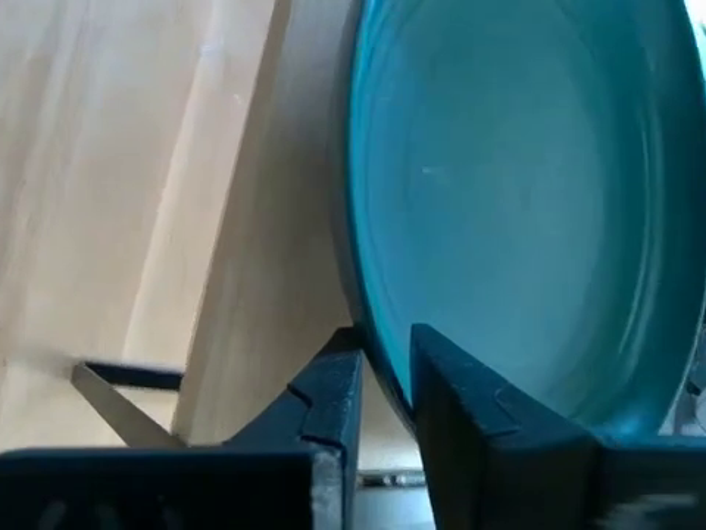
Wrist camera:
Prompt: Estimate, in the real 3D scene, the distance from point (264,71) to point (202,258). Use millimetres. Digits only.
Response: 151

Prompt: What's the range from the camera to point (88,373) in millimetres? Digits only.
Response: 226

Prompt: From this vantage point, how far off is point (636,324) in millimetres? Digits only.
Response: 180

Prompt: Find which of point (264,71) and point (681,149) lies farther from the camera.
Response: point (681,149)

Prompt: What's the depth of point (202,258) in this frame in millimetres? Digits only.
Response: 268

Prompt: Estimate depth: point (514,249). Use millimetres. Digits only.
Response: 167

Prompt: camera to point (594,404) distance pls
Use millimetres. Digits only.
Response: 168

